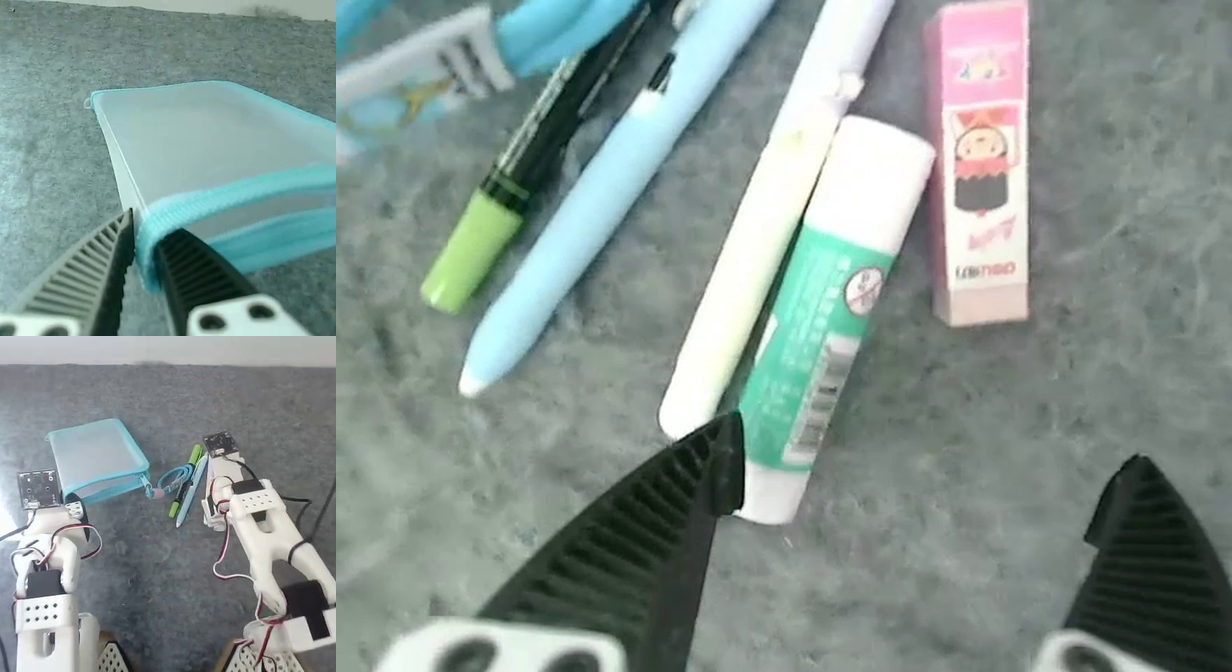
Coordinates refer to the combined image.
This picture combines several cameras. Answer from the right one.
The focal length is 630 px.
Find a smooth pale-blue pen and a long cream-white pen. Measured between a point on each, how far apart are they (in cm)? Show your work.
Smooth pale-blue pen: pixel (604, 167), depth ≈ 13.1 cm
Long cream-white pen: pixel (771, 212), depth ≈ 13.4 cm
Offset in the image plane ≈ 3.6 cm
Depth offset = 13.4 − 13.1 = 0.3 cm
Total distance = √(offset in the image plane² + depth offset²) = √(3.6² + 0.3²) = 3.6 cm
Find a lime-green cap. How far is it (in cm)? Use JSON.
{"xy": [472, 253], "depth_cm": 13.7}
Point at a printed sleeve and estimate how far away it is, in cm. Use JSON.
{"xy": [979, 161], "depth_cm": 12.5}
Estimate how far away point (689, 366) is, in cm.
14.1
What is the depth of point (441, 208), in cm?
14.0
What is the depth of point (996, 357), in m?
0.14
